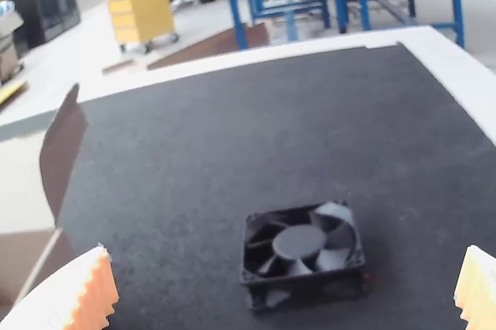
how wide the cooling fan seen at <304, 254> is, in centimeters? Just the number.

9

what is distance of the cooling fan seen at <304, 254> to the camera
[centimeters] Just the number.

36

The cooling fan seen at <304, 254> is how far from the box seen at <26, 194>, in centimeters? Just the number.

25

